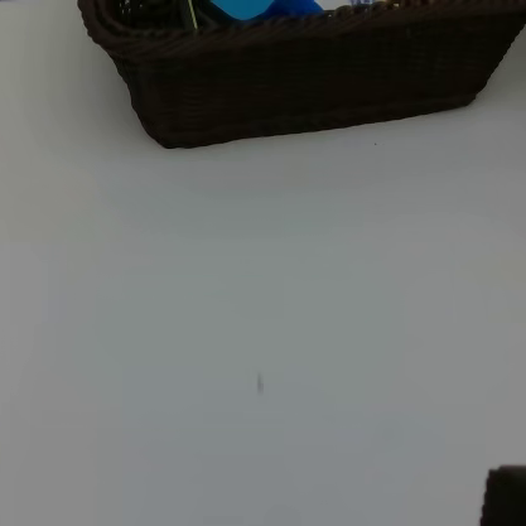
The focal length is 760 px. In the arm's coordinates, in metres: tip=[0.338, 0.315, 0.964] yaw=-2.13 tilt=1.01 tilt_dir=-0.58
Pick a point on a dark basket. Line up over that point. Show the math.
Dark basket: pixel (304, 82)
Going straight down, the gripper lands: below the picture
Error right in the picture ≈ 0.068 m
Error up in the picture ≈ 0.354 m
Picture right, in the arm's axes = (cos(yaw), sin(yaw)) = (cos(-2.13), sin(-2.13)) = (-0.531, -0.848)
Picture up, in the arm's axes = (-sin(yaw), cos(yaw)) = (0.848, -0.531)
Move = error right * picture right + error up * picture up = 0.068 * (-0.531, -0.848) + 0.354 * (0.848, -0.531) = (0.264, -0.246) m
Goal = tip + move = (0.338, 0.315) + (0.264, -0.246) = (0.602, 0.069) m
Length of the move = sqrt(0.264^2 + (-0.246)^2) = 0.361 m
Lined up to begin with (within 0.02 m)? 0.361 >= 0.02, so no
